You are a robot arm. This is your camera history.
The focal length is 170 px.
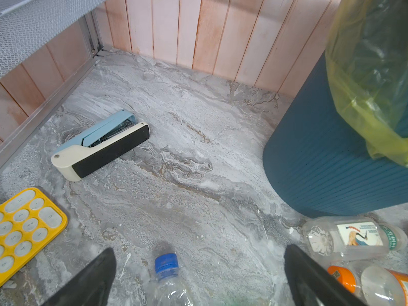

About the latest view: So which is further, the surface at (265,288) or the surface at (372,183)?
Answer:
The surface at (265,288) lies farther out.
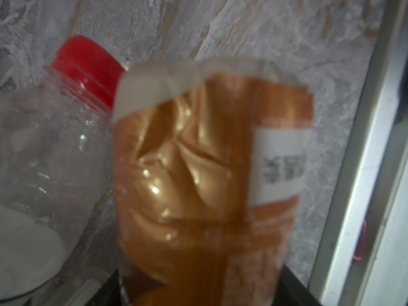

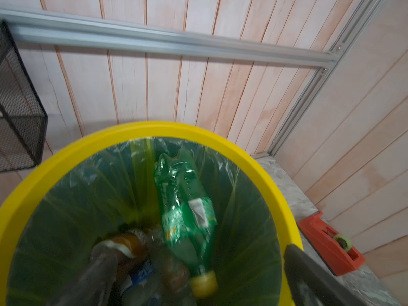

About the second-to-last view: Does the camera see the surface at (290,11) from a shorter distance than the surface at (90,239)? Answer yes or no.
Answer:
Yes
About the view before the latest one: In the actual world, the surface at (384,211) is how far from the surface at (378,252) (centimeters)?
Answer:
Looks like 2.1 cm.
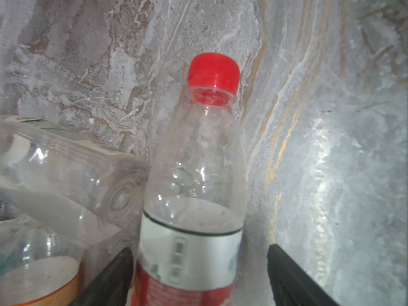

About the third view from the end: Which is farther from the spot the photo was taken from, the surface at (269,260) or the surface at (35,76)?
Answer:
The surface at (35,76) is further.
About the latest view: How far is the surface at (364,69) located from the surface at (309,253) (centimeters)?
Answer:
Best guess: 12.2 cm.
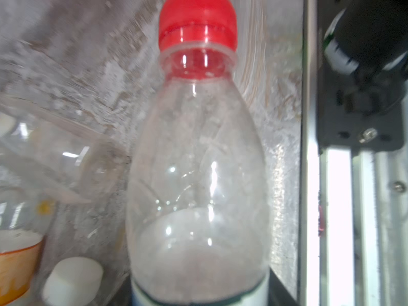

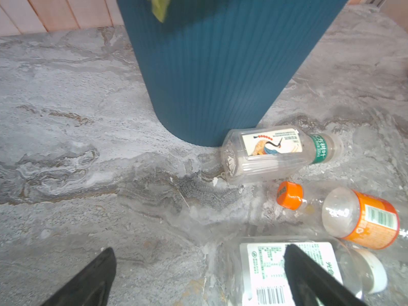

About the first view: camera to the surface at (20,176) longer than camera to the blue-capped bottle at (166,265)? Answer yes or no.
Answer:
Yes
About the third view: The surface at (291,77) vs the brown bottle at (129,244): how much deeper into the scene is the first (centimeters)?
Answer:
Something like 29.5 cm.
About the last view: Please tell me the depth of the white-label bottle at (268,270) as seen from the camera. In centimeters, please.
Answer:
The white-label bottle at (268,270) sits about 16.7 cm away.
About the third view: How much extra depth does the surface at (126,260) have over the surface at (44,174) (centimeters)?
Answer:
Depth difference is 9.4 cm.
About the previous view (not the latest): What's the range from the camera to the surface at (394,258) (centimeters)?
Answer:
It's 15.2 cm away.
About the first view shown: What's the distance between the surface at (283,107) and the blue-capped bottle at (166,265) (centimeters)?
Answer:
That's roughly 45.8 cm.
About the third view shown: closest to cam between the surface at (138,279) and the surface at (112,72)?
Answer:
That would be the surface at (138,279).
